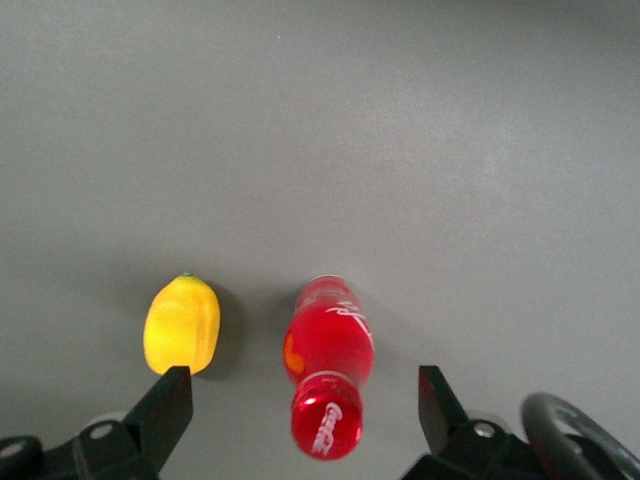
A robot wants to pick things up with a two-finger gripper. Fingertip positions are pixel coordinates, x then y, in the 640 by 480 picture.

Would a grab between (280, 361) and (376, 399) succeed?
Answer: Yes

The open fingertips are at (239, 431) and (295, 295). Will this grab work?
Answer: No

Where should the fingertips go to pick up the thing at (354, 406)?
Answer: [[268, 388], [383, 385]]

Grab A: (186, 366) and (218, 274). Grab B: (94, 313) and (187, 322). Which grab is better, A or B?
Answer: A

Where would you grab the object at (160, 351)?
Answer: [[145, 315], [234, 320]]

